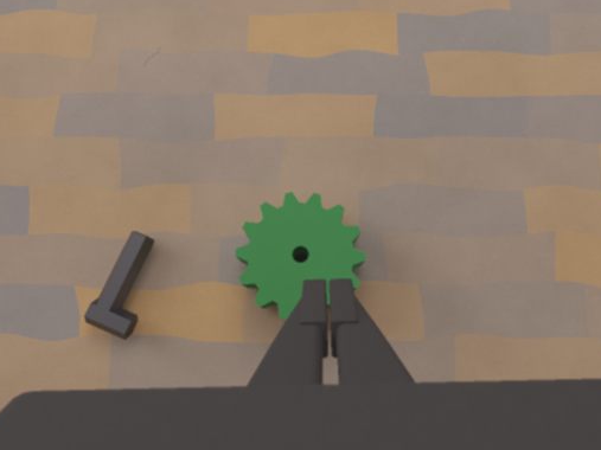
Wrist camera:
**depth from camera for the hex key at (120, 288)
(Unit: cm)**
19.8 centimeters.

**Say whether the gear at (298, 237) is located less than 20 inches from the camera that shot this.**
Yes.

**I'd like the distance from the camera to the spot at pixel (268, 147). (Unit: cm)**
21.6 centimeters.

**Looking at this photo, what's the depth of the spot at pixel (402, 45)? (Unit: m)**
0.223 meters.

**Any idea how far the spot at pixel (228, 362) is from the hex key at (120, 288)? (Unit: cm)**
4.7 centimeters.

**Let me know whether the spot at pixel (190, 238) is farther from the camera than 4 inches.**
Yes.

